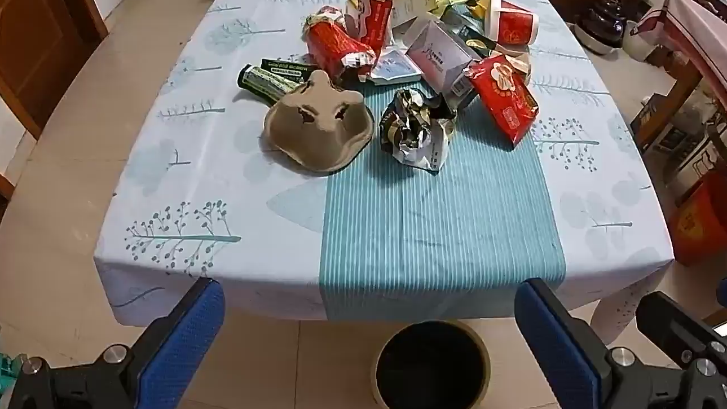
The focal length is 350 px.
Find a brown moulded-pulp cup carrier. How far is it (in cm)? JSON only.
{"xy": [318, 129], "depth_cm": 30.5}
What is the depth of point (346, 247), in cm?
29.2
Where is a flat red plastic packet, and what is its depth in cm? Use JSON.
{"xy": [506, 98], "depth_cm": 34.3}
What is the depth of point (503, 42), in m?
0.450
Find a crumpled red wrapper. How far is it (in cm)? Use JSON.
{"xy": [336, 44], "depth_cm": 36.8}
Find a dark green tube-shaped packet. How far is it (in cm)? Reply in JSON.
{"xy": [269, 78], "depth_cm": 36.8}
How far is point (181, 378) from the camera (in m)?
0.074
